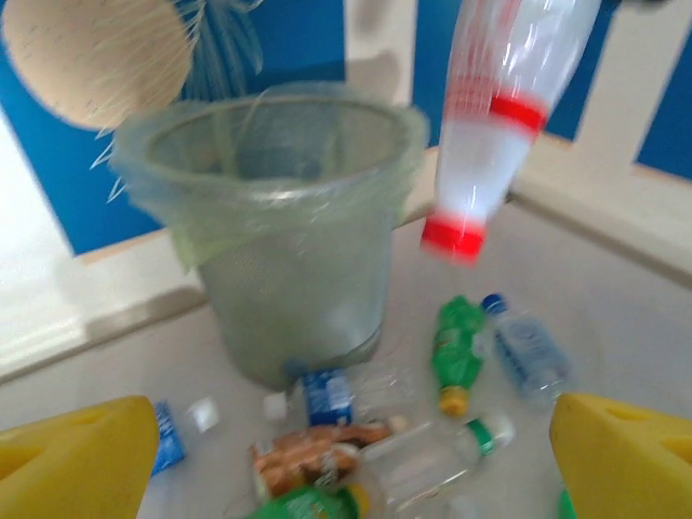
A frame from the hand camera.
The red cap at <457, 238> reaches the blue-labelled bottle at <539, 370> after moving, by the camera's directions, 6.4 inches right, 5.2 inches down and 11.0 inches forward.
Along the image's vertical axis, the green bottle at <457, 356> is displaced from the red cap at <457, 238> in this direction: down.
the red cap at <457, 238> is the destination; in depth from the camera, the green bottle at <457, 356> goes closer
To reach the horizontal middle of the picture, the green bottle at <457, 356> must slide left.
